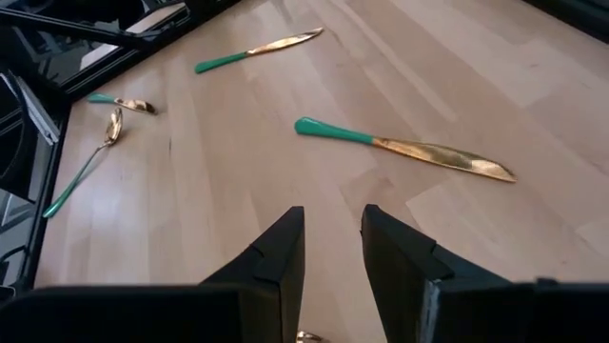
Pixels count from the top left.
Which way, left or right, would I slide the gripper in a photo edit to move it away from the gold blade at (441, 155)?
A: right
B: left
B

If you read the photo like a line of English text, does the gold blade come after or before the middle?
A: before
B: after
B

